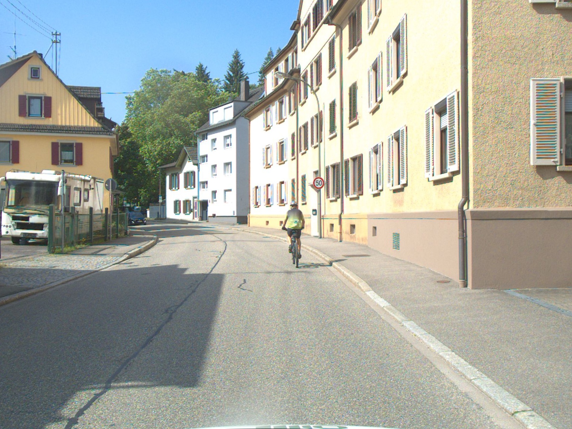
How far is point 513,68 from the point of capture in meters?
10.7

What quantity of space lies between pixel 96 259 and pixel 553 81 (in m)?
15.3

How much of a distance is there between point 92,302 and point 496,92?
8257 millimetres

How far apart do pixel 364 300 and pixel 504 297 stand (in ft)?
7.71

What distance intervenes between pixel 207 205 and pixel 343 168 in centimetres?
4229

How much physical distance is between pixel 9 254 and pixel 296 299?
1433 centimetres

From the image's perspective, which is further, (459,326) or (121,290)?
(121,290)

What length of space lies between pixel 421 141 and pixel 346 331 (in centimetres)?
790

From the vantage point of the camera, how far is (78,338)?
23.8 feet

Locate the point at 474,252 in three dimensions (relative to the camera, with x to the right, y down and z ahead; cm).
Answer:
(345, 66, 1064)

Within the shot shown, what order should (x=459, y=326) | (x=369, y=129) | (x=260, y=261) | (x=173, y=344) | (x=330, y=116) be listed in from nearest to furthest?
(x=173, y=344) < (x=459, y=326) < (x=260, y=261) < (x=369, y=129) < (x=330, y=116)

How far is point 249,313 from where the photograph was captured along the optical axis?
893 centimetres

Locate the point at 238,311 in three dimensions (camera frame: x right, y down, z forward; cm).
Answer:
(-75, 143, 897)

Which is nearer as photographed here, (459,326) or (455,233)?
(459,326)

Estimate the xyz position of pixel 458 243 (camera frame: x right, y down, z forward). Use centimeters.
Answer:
(337, 54, 1134)

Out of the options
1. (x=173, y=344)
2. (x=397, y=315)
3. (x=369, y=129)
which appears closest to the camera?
(x=173, y=344)

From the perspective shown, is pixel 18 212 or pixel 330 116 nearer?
pixel 18 212

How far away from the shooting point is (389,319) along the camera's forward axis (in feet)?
28.4

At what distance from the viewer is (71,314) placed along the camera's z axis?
9189 millimetres

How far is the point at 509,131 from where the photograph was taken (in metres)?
10.7

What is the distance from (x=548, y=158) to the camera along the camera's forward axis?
1071cm

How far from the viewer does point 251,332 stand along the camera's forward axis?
24.3ft

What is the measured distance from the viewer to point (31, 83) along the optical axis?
3420 cm
